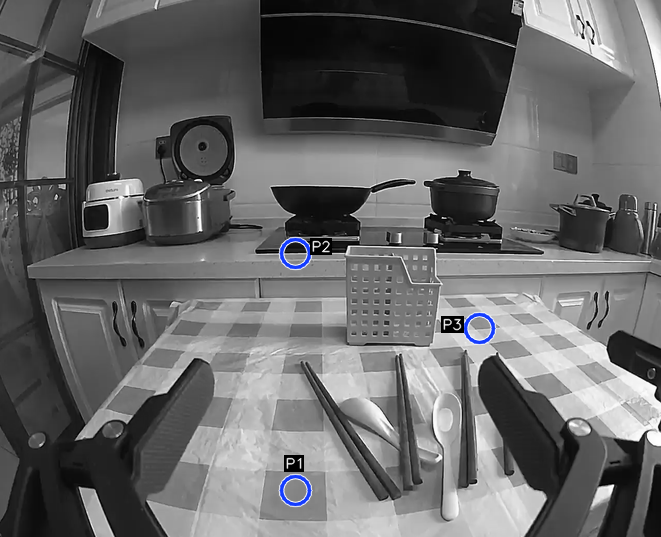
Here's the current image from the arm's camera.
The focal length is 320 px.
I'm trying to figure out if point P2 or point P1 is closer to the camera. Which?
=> Of point P2 and point P1, the one in front from the camera's view is point P1.
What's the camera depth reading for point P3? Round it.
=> The z-distance from the camera to point P3 is 0.55m.
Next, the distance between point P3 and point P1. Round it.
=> From point P3 to point P1 it is 0.45m.
